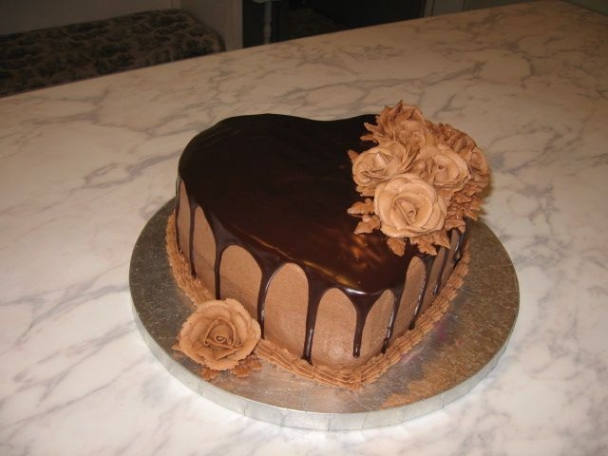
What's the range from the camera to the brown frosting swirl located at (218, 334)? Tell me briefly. Maybe 69.6 cm.
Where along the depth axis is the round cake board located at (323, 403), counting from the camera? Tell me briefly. Approximately 68.8 cm.
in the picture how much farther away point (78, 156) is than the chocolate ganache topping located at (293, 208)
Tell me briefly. 23.1 cm behind.
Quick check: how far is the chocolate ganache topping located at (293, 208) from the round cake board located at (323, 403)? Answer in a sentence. It comes to 14.0 cm.
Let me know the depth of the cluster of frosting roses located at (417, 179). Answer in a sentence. I'd say 69.2 cm.
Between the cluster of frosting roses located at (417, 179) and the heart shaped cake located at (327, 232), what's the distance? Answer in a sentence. I get 7.3 cm.
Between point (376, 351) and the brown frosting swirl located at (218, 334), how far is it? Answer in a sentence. The distance is about 11.7 cm.
